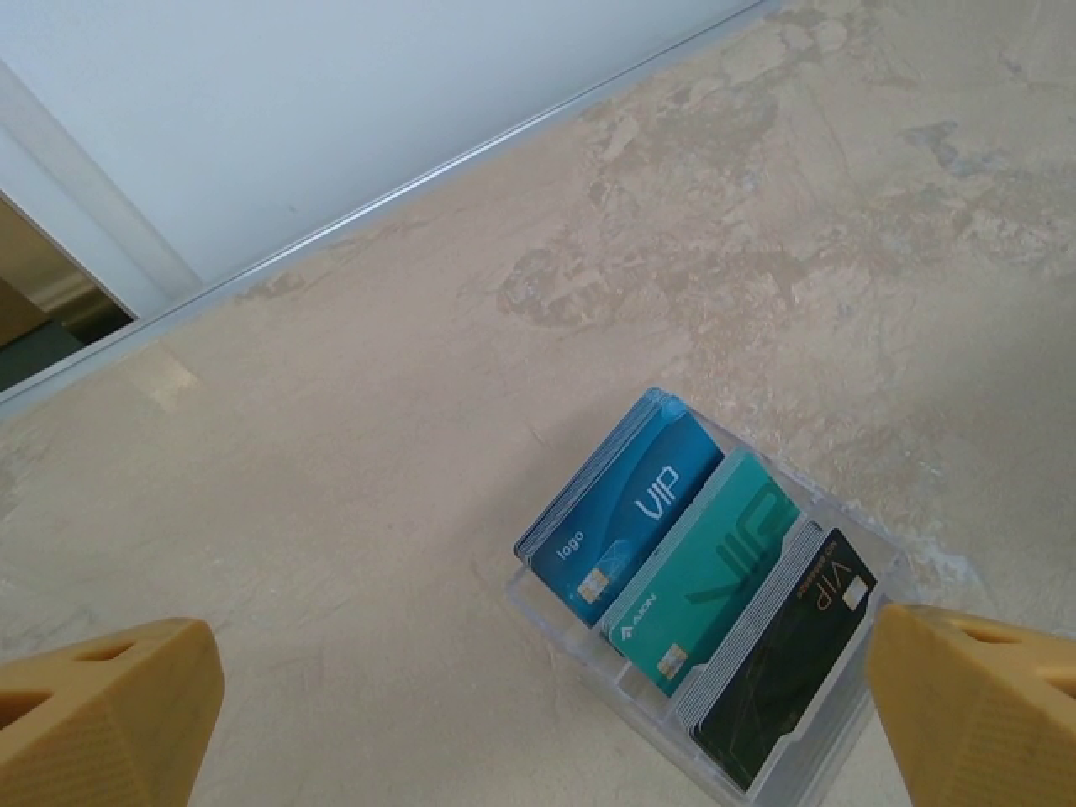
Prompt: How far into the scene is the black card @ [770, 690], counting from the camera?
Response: 21.4 centimeters

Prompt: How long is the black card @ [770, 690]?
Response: 8.6 centimeters

